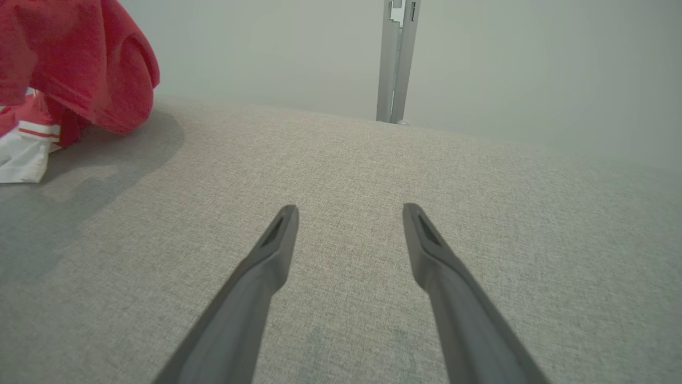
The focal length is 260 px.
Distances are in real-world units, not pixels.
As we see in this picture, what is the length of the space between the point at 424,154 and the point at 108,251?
305 mm

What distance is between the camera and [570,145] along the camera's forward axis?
0.53m

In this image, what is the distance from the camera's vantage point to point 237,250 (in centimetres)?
19.8

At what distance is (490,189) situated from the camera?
243mm

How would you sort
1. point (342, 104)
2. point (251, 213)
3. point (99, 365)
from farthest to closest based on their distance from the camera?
1. point (342, 104)
2. point (251, 213)
3. point (99, 365)

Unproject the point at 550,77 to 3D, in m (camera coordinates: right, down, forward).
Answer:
(0.395, -0.212, 0.476)

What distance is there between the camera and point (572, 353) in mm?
138

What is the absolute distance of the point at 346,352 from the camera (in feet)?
0.47

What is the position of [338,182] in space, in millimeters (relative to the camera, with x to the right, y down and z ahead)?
(-1, -8, 255)

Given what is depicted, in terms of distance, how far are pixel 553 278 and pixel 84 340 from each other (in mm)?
303

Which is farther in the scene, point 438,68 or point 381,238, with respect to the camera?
point 438,68

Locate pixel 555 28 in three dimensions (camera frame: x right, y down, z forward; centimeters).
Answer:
(37.2, -28.0, 43.0)

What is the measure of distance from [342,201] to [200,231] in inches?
4.75

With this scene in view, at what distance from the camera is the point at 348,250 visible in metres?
0.19

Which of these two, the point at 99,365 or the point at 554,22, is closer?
the point at 99,365

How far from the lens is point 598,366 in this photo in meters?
0.13

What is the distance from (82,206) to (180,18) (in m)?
0.60

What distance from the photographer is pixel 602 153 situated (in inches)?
20.54

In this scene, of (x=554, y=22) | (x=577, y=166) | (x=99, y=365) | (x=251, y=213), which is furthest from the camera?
(x=554, y=22)

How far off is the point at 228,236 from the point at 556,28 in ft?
1.97

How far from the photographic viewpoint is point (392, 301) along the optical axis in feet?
0.53

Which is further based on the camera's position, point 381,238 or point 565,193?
point 565,193

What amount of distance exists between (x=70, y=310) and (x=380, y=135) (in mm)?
320
